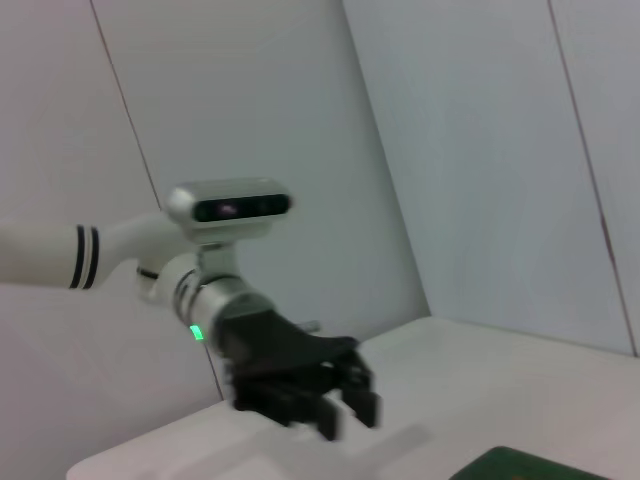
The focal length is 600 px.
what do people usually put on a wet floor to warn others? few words a wet floor sign
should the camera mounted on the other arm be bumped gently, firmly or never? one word Never
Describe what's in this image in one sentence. A white robot arm with a camera mounted above its black gripper hovers over a white table, with pale panels behind it and part of a dark green object at the bottom edge.
depth from camera for the spot at (520, 465)
Give it in metres. Its depth is about 0.49 m.
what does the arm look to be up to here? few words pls moving its gripper above a table
how far away is the spot at (520, 465) from point (568, 404)
Give it in metres. I get 0.16 m.
